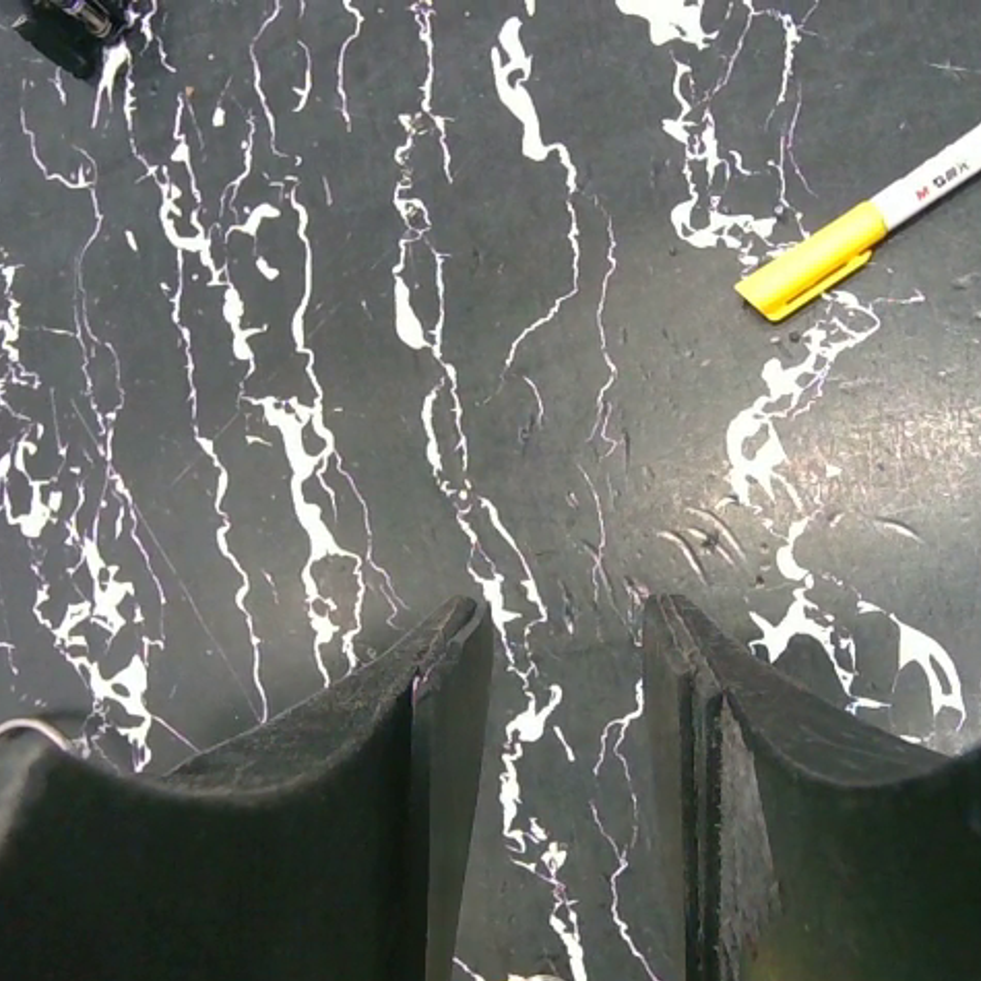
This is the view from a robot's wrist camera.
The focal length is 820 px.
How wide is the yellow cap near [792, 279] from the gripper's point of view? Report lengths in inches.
0.6 in
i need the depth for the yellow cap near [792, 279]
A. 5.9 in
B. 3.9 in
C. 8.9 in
C
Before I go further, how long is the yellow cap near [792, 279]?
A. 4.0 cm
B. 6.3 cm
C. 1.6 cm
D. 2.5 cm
A
